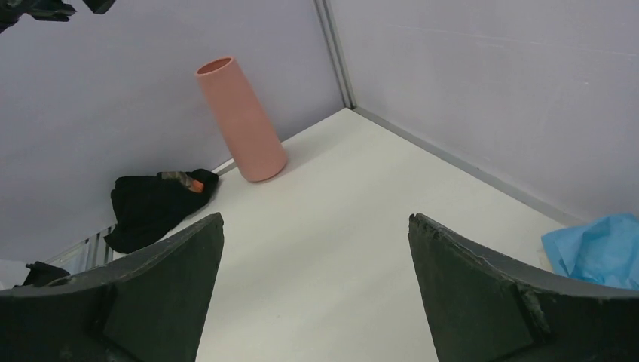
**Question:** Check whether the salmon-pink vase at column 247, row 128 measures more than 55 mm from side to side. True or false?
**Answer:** True.

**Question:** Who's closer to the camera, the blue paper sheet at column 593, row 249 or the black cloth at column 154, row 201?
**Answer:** The blue paper sheet.

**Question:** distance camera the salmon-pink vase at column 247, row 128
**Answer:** 0.700 m.

